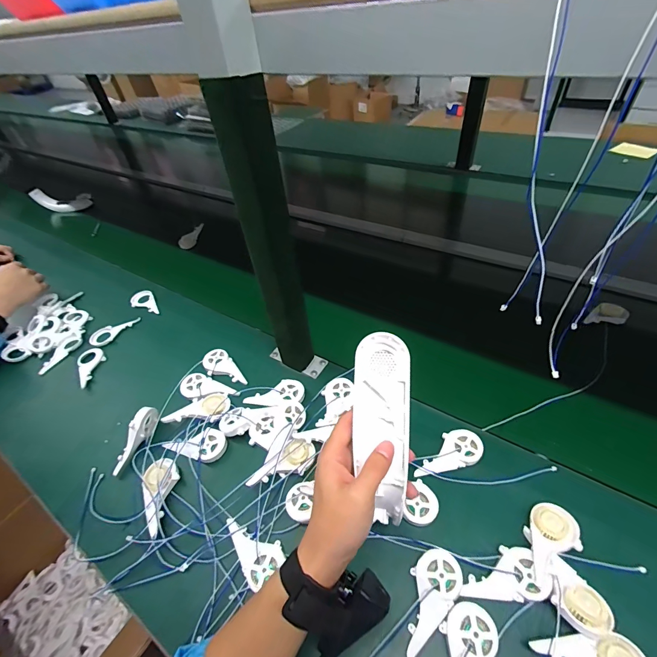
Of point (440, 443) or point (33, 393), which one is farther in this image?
point (33, 393)

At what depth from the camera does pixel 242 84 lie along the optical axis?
0.959ft

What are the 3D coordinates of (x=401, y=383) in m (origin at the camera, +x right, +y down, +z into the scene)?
(0.072, 0.055, 0.334)

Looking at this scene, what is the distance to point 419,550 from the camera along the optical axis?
36.8cm

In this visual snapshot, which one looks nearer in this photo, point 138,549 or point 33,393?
point 138,549

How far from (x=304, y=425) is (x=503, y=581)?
0.917ft

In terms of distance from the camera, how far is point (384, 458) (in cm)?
30.1

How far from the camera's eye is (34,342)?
2.159 feet

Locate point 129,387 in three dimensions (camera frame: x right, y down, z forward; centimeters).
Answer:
(-33.9, 10.1, 57.5)

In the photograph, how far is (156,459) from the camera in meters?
0.459

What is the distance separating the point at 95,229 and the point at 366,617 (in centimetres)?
117.9

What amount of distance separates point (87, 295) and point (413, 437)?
0.789 meters

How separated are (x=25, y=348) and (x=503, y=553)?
84.6cm

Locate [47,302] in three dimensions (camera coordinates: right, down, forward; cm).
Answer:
(-62.7, -5.7, 75.2)

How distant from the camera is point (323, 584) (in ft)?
0.905

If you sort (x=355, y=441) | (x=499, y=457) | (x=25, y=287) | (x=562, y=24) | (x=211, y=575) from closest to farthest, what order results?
(x=562, y=24)
(x=355, y=441)
(x=211, y=575)
(x=499, y=457)
(x=25, y=287)

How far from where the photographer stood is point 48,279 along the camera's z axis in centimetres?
76.2

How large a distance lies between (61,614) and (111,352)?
667mm

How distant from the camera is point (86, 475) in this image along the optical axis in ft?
1.530

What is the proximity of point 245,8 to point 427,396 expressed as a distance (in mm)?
463

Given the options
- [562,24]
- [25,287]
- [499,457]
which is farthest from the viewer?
[25,287]

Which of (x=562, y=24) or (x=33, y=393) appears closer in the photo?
(x=562, y=24)

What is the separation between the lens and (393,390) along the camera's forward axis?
0.334 m
